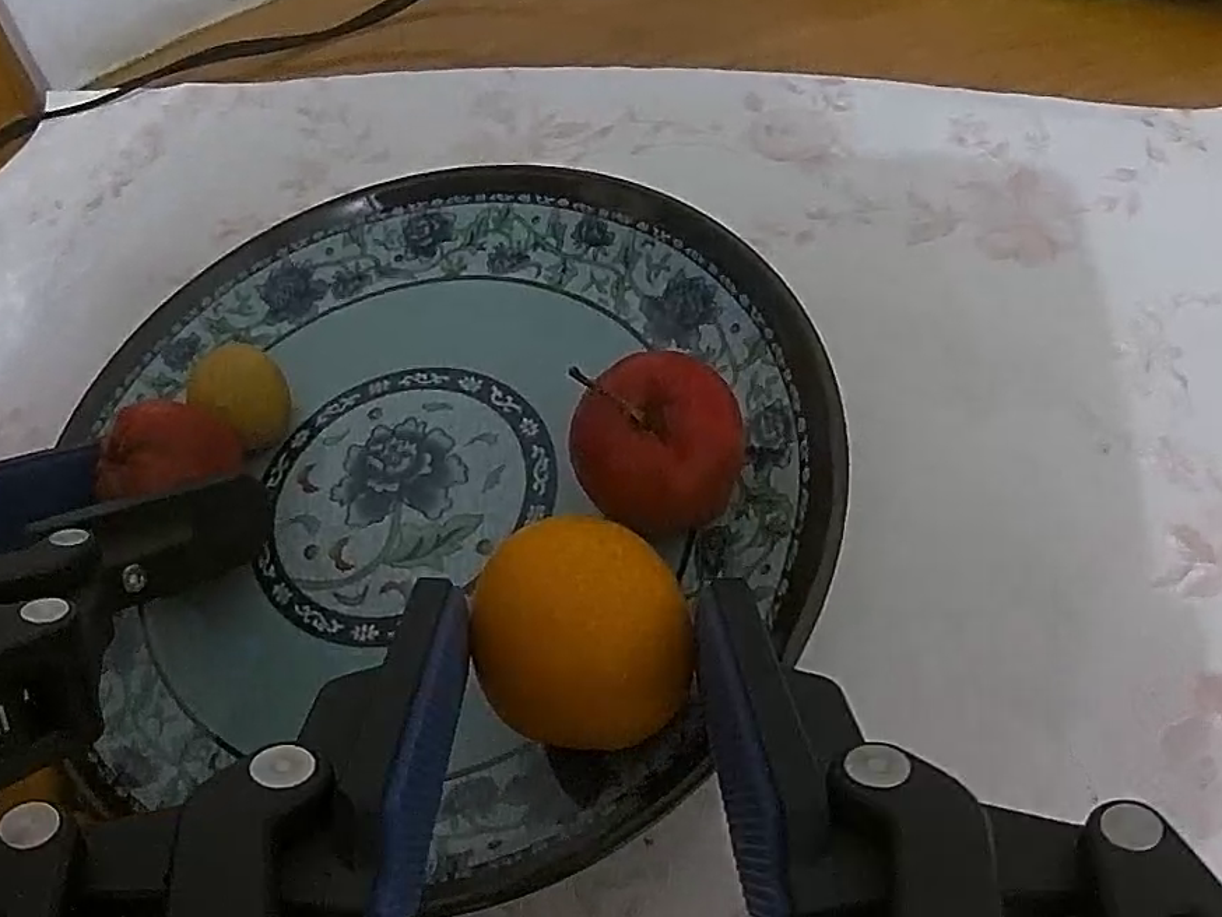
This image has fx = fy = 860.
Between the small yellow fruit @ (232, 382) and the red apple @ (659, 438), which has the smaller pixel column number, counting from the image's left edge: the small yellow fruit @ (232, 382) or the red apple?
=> the small yellow fruit
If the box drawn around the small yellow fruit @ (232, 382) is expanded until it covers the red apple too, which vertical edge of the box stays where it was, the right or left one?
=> left
